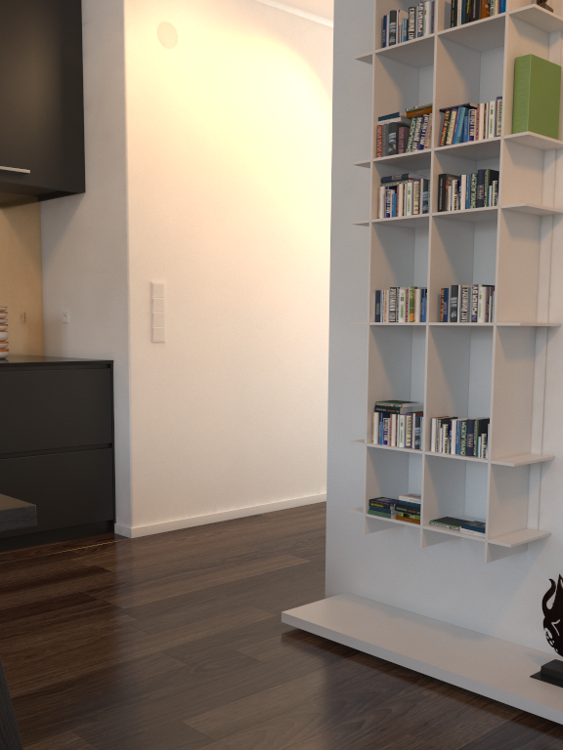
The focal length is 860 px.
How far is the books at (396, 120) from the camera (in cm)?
273.2
